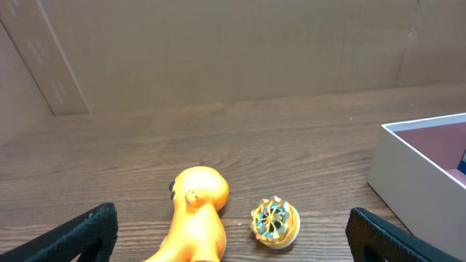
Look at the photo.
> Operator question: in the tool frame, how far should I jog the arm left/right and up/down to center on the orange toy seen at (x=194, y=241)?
left: 3 cm; down: 10 cm
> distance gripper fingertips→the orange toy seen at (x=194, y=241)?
approx. 13 cm
